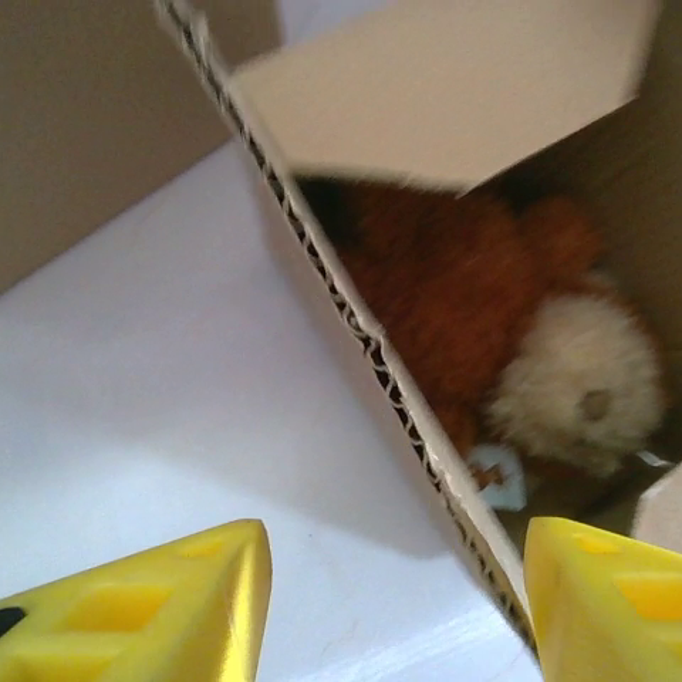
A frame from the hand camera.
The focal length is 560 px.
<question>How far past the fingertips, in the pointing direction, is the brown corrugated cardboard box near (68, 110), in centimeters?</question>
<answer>Roughly 20.0 cm.</answer>
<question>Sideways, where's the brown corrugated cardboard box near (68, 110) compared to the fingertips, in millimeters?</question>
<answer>Left 147 mm.</answer>
